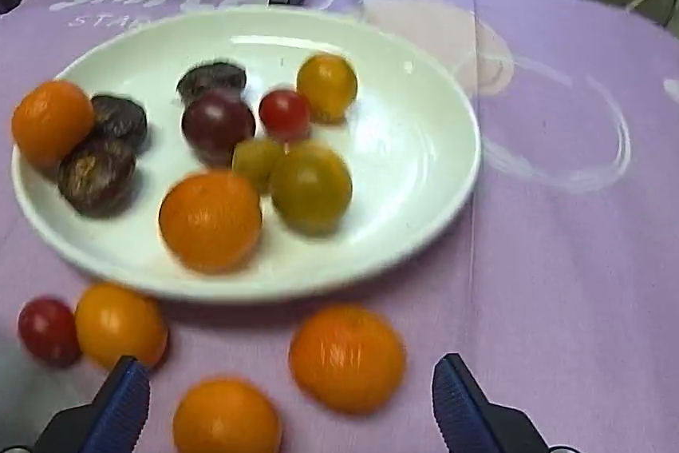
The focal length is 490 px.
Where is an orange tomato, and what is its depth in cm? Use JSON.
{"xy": [120, 323], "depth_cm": 17.5}
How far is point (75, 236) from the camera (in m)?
0.215
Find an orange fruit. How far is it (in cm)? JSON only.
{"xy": [226, 429], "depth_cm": 14.7}
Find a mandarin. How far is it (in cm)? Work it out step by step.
Location: (348, 358)
Edge pixels: (302, 325), (395, 392)
Span in pixels = sqrt((395 - 302)^2 + (392 - 325)^2) = 115 px
Physical span: about 4.2 cm
Distance = focal length * physical span / span in pixels = 490 * 4.2 / 115 = 17.9 cm
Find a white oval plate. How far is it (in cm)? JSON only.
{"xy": [416, 65], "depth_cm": 29.6}
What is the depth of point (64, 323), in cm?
18.1
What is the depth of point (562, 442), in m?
0.163
